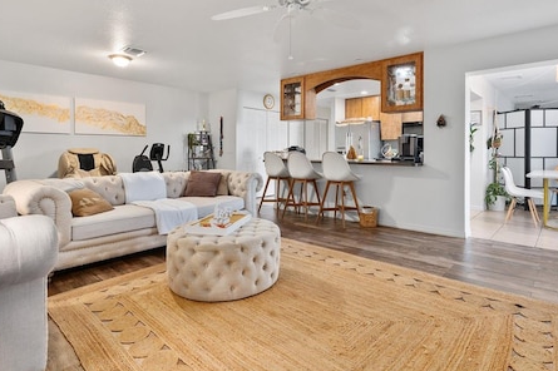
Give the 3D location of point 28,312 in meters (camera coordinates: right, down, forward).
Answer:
(-1.07, 0.54, 1.50)

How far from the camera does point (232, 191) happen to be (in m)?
4.61

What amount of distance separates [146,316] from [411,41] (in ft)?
13.1

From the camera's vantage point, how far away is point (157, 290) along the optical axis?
102 inches

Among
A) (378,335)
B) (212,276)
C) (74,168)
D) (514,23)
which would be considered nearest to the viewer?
(378,335)

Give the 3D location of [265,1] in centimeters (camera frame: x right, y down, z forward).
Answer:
(-12, -167, 298)

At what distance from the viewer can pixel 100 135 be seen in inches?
251

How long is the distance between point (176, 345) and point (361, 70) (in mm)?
4507

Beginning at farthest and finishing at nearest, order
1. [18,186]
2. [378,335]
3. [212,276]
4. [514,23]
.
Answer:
[514,23] → [18,186] → [212,276] → [378,335]

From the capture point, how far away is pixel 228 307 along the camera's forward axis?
2312 mm

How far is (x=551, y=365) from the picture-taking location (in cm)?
170

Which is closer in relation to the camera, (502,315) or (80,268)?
(502,315)

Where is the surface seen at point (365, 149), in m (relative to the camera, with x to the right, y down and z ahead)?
(2.00, -0.85, 7.77)

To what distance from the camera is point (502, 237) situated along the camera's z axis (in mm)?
4179

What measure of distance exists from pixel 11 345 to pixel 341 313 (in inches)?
67.5

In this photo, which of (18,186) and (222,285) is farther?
(18,186)

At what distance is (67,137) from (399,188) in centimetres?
564

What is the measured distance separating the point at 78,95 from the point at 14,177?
11.3 ft

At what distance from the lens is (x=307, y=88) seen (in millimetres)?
5756

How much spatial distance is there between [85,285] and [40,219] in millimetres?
1540

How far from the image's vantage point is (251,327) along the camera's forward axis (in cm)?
207

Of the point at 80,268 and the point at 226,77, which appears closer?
the point at 80,268

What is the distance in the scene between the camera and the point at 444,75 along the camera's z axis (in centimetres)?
425
